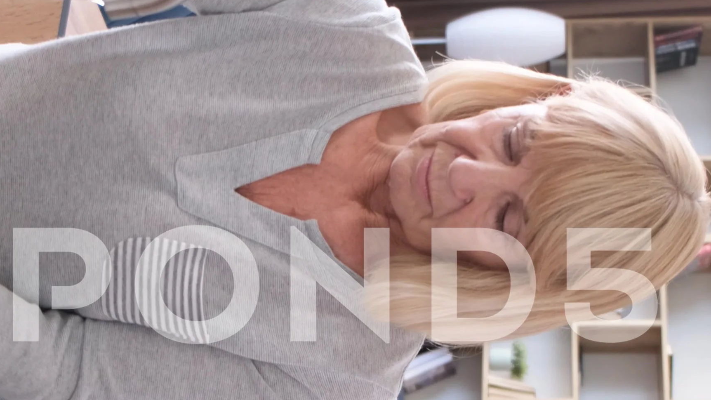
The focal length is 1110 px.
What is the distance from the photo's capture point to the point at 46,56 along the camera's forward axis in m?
1.11

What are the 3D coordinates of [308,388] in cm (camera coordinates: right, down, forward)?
(-5, 19, 113)

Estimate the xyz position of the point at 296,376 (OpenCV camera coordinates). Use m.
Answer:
(-0.06, 0.18, 1.13)

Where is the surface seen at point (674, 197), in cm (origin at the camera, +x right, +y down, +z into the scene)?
(34, 0, 119)

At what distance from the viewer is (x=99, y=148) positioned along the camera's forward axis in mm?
1074

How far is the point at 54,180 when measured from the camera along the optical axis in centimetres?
106

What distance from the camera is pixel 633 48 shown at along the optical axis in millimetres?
3808

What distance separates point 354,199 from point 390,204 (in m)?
0.04

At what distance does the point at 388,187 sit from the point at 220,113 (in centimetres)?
20

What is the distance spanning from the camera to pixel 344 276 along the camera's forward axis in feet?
3.75

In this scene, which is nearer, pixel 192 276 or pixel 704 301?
pixel 192 276

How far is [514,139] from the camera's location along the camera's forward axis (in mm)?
1171

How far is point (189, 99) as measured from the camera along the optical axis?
1.10 meters

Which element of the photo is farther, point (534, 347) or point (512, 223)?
point (534, 347)

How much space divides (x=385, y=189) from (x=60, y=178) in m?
0.34

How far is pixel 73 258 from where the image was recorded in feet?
3.46

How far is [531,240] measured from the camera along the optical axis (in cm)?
116

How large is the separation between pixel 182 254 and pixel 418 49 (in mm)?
2887

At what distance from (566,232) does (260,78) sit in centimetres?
35

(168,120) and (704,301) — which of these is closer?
(168,120)

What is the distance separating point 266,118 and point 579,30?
279 cm
